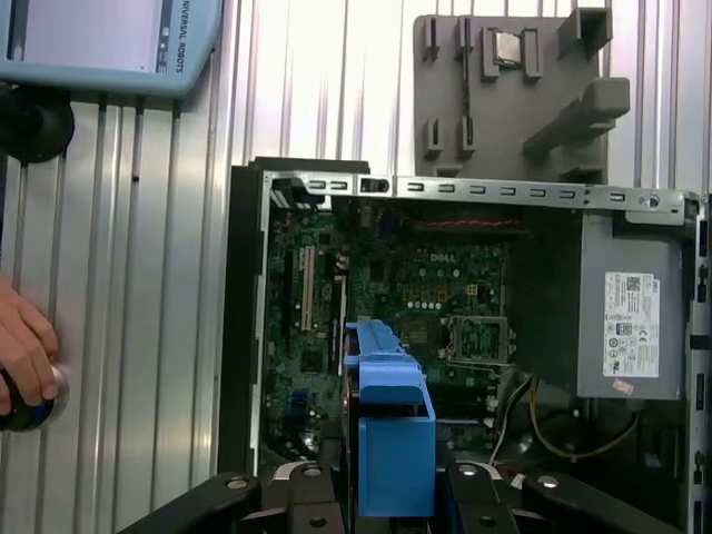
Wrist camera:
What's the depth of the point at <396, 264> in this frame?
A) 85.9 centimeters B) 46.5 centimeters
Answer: B
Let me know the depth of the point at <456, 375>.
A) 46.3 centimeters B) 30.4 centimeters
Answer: A
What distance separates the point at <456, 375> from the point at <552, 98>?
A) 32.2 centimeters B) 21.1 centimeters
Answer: A
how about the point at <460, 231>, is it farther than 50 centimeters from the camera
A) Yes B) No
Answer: B
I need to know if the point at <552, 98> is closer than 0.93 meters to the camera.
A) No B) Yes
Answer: B
